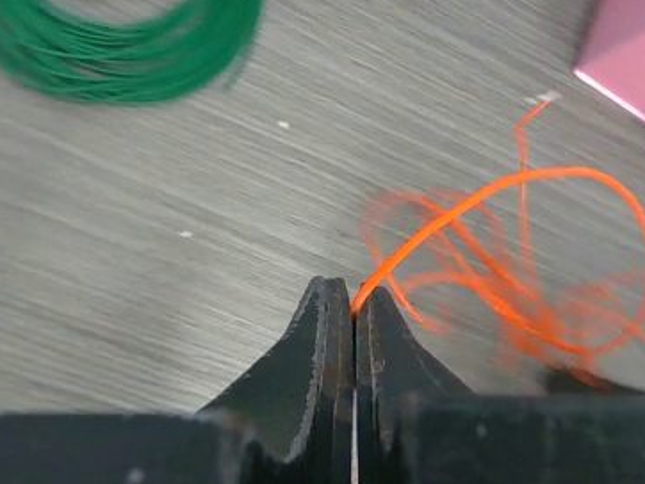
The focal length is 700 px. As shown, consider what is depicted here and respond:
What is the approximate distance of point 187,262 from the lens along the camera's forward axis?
32.2 cm

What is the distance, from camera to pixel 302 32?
0.357 m

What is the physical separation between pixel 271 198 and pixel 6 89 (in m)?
0.125

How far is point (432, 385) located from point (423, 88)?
11.94 inches

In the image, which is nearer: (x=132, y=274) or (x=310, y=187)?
(x=132, y=274)

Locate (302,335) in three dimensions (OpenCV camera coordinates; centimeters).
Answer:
(-0.3, 1.5, 11.3)

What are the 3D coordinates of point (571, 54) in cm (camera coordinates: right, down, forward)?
(15.0, -11.4, 41.0)

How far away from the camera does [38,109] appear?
312mm

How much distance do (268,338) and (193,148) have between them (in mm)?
95

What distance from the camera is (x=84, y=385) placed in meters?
0.302

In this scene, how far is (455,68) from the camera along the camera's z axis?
0.382 meters

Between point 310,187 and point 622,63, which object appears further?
point 622,63

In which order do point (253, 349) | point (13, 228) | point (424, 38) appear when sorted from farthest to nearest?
point (424, 38) > point (253, 349) > point (13, 228)

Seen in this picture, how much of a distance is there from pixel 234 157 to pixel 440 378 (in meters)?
0.255

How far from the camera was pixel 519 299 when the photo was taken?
1.224 ft

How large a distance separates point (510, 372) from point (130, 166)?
0.217m

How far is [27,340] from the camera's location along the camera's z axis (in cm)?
29.7

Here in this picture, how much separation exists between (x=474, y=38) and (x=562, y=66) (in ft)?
0.197

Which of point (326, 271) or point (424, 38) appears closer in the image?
point (326, 271)

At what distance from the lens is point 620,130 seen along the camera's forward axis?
0.413m

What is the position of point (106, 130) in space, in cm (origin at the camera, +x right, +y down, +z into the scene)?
(-9.7, -5.0, 32.0)

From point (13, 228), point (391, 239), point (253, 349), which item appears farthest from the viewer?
point (391, 239)

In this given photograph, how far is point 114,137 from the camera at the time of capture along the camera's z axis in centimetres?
32.0
